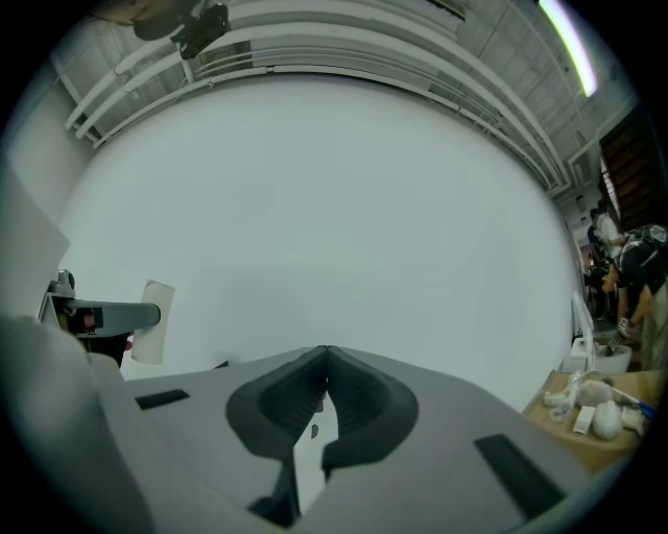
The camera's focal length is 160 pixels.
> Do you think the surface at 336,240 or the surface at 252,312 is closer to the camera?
The surface at 252,312
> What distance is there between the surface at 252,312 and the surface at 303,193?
287 millimetres
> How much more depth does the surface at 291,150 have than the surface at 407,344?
107 millimetres
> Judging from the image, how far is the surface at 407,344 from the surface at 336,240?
264 millimetres
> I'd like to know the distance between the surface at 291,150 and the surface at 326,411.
643 millimetres
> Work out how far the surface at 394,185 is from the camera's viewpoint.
402 millimetres
